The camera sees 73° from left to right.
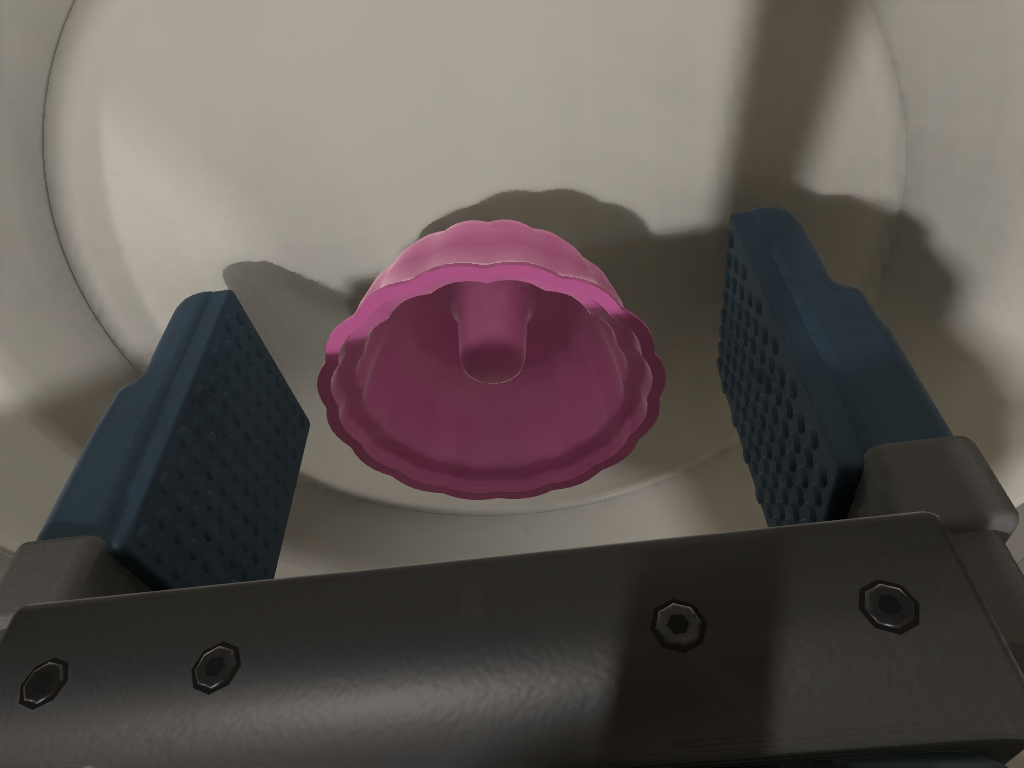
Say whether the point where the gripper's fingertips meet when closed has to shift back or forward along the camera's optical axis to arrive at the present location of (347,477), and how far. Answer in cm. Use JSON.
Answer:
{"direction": "forward", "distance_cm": 5.0}

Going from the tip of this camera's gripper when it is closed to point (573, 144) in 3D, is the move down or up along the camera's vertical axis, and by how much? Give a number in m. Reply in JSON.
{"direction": "up", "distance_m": 0.030}

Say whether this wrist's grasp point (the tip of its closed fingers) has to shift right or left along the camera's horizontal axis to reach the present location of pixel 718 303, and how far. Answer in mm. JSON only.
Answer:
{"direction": "right", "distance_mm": 46}

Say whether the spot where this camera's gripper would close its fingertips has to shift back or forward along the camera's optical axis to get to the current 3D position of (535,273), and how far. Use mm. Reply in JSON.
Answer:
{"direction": "back", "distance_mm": 31}

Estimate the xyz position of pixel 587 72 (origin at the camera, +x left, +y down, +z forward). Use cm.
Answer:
(-1.2, -4.8, 10.6)

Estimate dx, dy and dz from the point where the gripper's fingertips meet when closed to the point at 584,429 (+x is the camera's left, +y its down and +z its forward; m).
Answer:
(-0.018, 0.019, 0.004)

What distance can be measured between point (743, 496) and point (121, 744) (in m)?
0.15

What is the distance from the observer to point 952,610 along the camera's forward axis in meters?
0.06

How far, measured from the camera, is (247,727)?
61 mm

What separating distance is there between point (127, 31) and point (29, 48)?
0.01 m

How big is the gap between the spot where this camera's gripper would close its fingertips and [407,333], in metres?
0.02

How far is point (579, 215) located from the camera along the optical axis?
0.410 feet

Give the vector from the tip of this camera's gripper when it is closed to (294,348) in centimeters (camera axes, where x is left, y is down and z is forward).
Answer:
(4.3, 0.2, 1.6)

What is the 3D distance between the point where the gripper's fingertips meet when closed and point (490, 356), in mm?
8

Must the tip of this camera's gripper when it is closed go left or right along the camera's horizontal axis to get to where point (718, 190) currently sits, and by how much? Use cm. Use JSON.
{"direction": "right", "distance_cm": 4.0}

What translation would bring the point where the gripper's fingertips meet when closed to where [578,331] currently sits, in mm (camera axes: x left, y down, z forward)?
(-18, -1, 10)

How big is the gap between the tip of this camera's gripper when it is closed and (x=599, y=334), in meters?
0.02

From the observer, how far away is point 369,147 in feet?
0.38

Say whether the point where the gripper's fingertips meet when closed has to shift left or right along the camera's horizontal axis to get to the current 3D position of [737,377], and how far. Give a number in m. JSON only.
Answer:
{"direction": "right", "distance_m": 0.043}

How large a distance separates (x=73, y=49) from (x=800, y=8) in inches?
4.23
